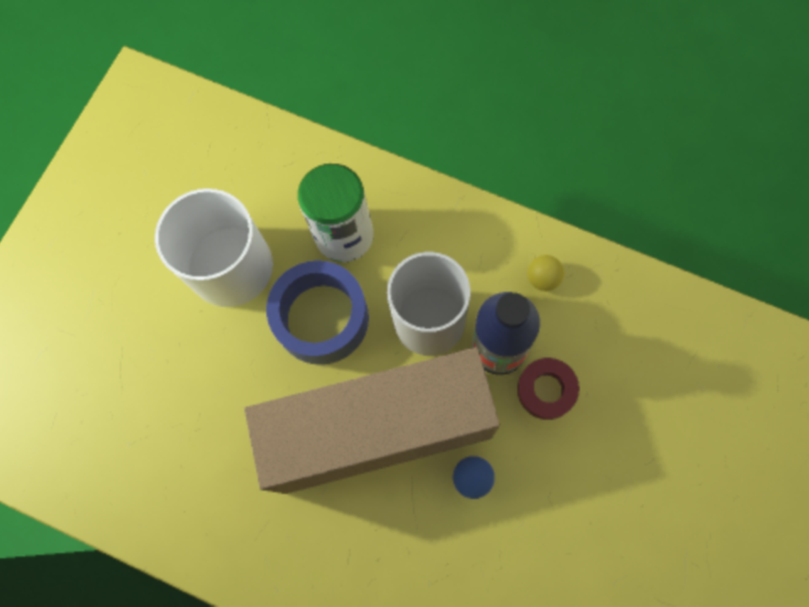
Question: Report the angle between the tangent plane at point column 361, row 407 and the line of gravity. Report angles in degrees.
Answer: 90 degrees

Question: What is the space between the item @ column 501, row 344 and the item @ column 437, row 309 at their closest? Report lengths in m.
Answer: 0.011 m

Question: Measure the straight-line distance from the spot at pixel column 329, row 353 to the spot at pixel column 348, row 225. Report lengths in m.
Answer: 0.133 m

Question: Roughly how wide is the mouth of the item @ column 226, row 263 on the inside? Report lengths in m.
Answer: 0.090 m

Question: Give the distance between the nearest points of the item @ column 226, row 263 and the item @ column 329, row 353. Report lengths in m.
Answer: 0.023 m

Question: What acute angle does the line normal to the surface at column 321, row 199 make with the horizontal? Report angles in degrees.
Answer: 90 degrees

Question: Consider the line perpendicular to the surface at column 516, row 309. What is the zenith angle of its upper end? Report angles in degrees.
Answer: 1 degree

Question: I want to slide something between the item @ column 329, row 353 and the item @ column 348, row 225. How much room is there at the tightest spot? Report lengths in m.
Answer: 0.015 m

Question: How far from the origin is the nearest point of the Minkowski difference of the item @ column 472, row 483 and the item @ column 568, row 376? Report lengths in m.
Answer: 0.069 m

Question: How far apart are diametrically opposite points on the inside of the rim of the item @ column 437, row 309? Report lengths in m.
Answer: 0.073 m

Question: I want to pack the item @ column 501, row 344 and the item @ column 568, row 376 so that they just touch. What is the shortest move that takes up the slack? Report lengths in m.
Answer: 0.006 m

